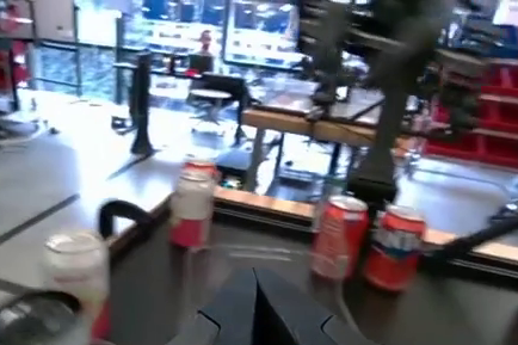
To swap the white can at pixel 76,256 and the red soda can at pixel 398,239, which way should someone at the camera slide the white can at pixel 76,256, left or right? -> right
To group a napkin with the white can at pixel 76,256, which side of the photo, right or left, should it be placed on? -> left
